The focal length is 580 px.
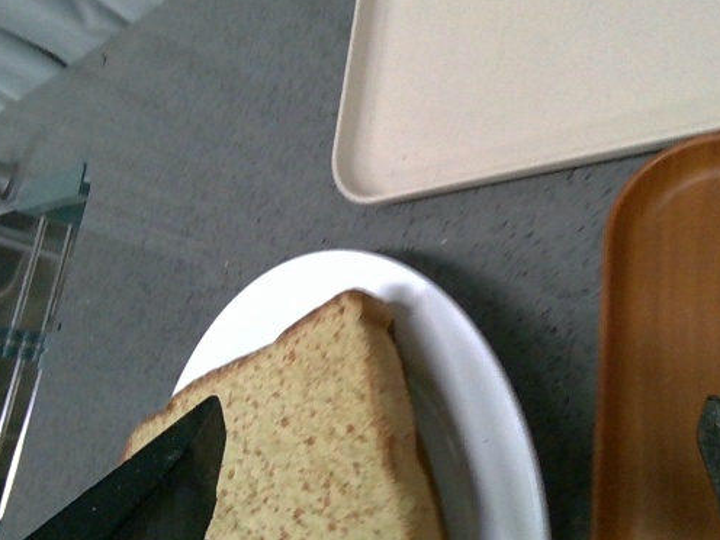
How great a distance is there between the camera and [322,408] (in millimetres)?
193

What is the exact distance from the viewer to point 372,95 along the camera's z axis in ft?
1.005

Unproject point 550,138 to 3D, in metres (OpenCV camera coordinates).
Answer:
(0.074, -0.051, 0.220)

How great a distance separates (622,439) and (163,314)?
1.068ft

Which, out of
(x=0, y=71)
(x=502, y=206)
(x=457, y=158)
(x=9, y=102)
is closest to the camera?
(x=502, y=206)

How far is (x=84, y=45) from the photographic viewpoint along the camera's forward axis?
2.239ft

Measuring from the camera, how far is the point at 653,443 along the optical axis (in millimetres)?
165

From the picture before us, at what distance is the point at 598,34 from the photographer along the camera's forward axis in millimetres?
218

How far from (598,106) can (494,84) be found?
54 mm

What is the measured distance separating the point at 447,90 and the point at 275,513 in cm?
19.5

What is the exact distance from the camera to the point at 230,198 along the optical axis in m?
0.390

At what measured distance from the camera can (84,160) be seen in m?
0.620

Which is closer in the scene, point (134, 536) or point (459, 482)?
point (134, 536)

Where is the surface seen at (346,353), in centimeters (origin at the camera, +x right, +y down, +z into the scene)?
(-0.4, 2.8, 19.2)

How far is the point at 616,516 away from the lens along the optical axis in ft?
0.546

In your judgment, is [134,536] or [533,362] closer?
[134,536]

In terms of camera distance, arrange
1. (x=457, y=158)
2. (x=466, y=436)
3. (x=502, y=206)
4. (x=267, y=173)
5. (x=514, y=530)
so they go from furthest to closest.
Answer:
(x=267, y=173), (x=457, y=158), (x=502, y=206), (x=466, y=436), (x=514, y=530)

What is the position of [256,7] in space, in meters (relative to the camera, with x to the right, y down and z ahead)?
(-0.076, -0.194, 0.435)

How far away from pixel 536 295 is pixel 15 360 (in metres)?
0.596

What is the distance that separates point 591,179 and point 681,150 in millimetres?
37

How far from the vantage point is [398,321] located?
0.218m

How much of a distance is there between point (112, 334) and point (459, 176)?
0.339 metres

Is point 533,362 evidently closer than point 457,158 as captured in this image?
Yes
